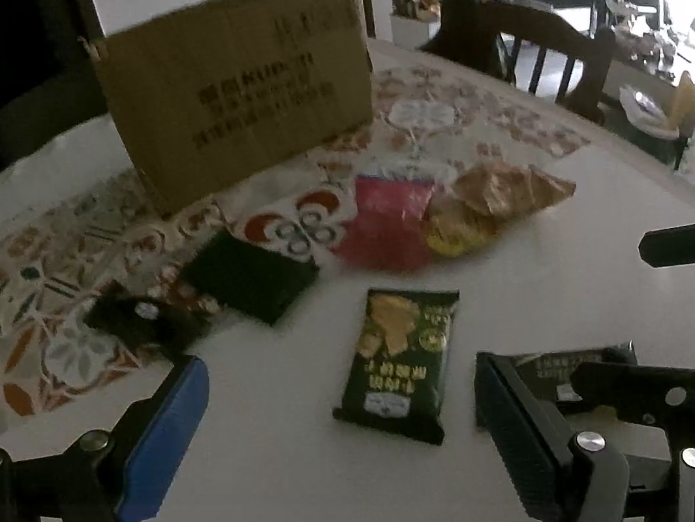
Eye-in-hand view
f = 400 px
Pushing it toward the image centre, which direction does the open cardboard box seen at (236,97) go: right or left?
Right
Which half of the picture (right or left) would you mask so that the part of the golden bag seen at (497,195) disappears?
Right
